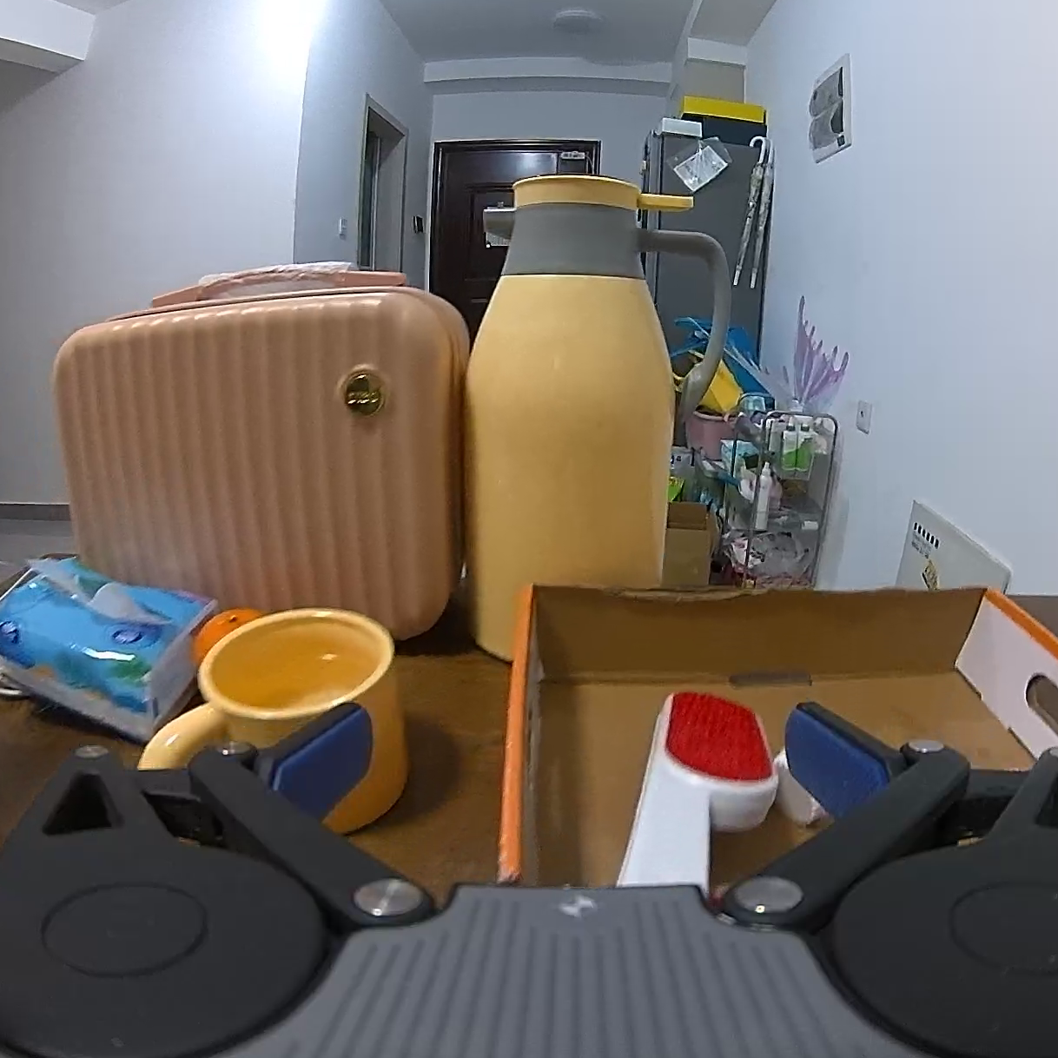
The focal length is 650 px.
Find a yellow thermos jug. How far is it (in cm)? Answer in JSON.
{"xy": [571, 394], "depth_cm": 37.1}
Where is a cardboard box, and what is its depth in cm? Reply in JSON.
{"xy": [953, 665], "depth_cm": 42.2}
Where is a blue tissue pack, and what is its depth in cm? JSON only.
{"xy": [84, 642], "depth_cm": 29.1}
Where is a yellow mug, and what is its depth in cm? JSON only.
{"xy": [296, 665], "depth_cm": 32.1}
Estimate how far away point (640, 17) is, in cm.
278.0
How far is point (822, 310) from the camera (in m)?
2.042
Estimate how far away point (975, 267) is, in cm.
110.8
